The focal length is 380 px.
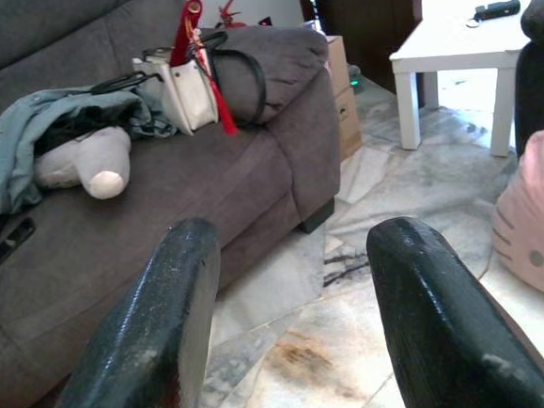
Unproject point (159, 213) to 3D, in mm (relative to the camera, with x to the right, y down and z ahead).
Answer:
(-234, 21, 785)

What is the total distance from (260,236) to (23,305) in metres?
0.537

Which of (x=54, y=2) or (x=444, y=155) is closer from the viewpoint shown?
(x=54, y=2)

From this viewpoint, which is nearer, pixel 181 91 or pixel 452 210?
pixel 181 91

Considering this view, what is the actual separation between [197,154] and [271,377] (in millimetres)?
529

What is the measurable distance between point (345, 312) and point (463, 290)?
2.959 ft

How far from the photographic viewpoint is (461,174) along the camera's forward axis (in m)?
1.152

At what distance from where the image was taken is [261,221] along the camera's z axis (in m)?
0.975

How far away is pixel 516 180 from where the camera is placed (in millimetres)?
774

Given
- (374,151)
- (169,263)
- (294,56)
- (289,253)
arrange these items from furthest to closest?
(374,151) > (289,253) > (294,56) > (169,263)

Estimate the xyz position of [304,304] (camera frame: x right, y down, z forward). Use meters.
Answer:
(0.084, 0.257, 0.971)

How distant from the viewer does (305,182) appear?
1.022 m

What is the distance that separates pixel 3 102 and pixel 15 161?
0.294 m

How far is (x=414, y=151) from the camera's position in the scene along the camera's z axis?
4.251 feet

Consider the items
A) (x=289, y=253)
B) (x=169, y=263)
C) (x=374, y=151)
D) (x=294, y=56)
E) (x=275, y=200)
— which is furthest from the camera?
(x=374, y=151)

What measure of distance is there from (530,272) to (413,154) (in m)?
0.596

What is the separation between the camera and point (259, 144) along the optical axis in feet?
2.899

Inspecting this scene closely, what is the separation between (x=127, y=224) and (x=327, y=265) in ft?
1.768

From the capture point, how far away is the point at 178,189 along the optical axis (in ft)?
2.652

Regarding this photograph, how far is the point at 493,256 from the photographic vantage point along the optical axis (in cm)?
91.4

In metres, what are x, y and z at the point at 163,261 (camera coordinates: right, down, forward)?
(-0.021, 0.011, 0.075)

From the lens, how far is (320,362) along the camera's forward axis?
84.4 centimetres
